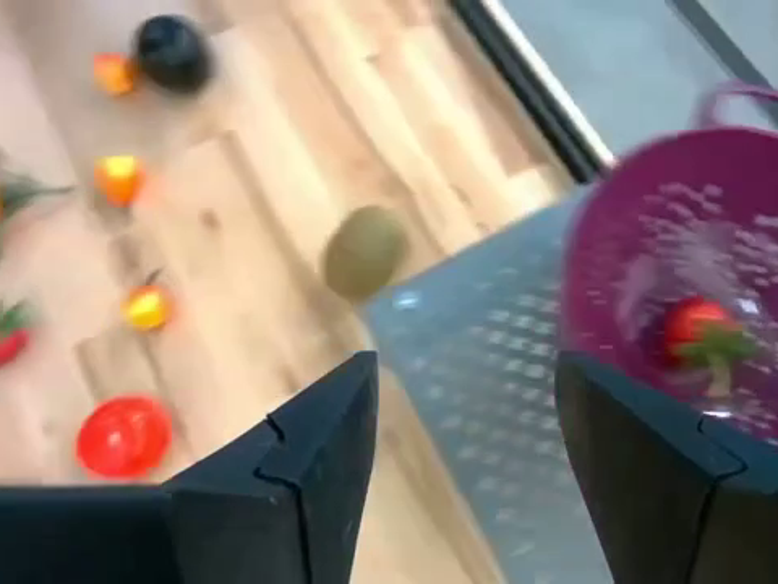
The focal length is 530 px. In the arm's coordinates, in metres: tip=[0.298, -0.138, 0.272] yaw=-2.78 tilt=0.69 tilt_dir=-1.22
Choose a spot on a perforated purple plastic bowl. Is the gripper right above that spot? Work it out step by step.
Perforated purple plastic bowl: pixel (731, 218)
Where the gripper would land: (448, 429)
Offset right in the image ≈ 0.131 m
Offset up in the image ≈ 0.092 m
Image right, in the arm's axes = (cos(yaw), sin(yaw)) = (cos(-2.78), sin(-2.78)) = (-0.935, -0.354)
Image up, in the arm's axes = (-sin(yaw), cos(yaw)) = (0.354, -0.935)
Move = offset right × image right + offset up × image up = 0.131 × (-0.935, -0.354) + 0.092 × (0.354, -0.935) = (-0.090, -0.132) m
Target = tip + move = (0.298, -0.138) + (-0.090, -0.132) = (0.208, -0.270) m
Length of the move = √((-0.090)² + (-0.132)²) = 0.160 m
Lined up (within 0.02 m)? 0.160 ≥ 0.02, so no
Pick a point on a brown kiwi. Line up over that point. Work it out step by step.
Brown kiwi: pixel (368, 245)
Where the gripper would land: (448, 429)
Offset right in the image ≈ -0.051 m
Offset up in the image ≈ 0.129 m
Image right, in the arm's axes = (cos(yaw), sin(yaw)) = (cos(-2.78), sin(-2.78)) = (-0.935, -0.354)
Image up, in the arm's axes = (-sin(yaw), cos(yaw)) = (0.354, -0.935)
Move = offset right × image right + offset up × image up = -0.051 × (-0.935, -0.354) + 0.129 × (0.354, -0.935) = (0.093, -0.103) m
Target = tip + move = (0.298, -0.138) + (0.093, -0.103) = (0.391, -0.241) m
Length of the move = √(0.093² + (-0.103)²) = 0.139 m
Already lined up (within 0.02 m)? 0.139 ≥ 0.02, so no
